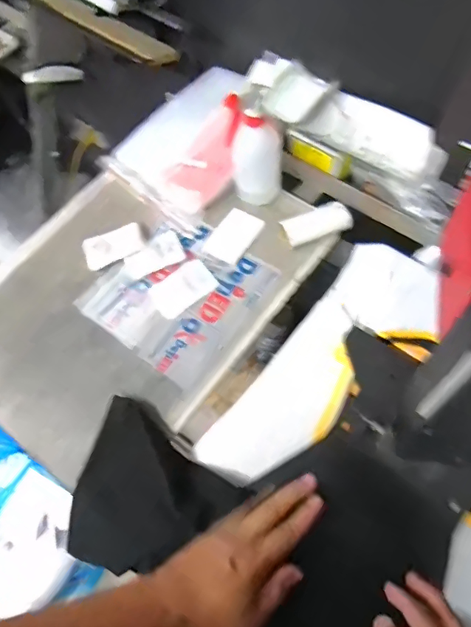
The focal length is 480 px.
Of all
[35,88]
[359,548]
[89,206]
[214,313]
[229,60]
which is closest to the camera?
[359,548]

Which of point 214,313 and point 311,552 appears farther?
point 214,313

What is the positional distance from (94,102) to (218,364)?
108.1 cm

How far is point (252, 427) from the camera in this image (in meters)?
0.645

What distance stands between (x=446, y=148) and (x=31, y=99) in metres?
0.912

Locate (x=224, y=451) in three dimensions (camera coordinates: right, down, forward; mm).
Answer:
(-15, 181, 632)

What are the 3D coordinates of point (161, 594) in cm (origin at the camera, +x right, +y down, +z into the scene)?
(-6.2, 23.5, 40.2)

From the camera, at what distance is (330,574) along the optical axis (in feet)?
2.013

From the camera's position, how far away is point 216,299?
0.734m

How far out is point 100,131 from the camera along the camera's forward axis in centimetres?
150.7

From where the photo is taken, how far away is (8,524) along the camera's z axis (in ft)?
3.659

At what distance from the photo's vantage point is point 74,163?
150.3cm

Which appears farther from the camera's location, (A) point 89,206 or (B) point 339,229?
(A) point 89,206

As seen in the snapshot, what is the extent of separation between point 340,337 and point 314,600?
33.6cm

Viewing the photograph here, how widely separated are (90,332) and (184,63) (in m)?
0.601

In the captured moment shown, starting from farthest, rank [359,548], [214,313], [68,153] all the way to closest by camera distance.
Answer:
[68,153]
[214,313]
[359,548]

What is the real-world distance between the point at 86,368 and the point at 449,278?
0.496m

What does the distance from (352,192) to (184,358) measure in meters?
0.406

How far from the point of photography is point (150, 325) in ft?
2.361

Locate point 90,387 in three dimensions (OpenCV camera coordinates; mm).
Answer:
(-209, 107, 693)

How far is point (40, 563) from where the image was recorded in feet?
3.631

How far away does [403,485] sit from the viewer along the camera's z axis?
616 mm

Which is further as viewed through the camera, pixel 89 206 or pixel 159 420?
pixel 89 206
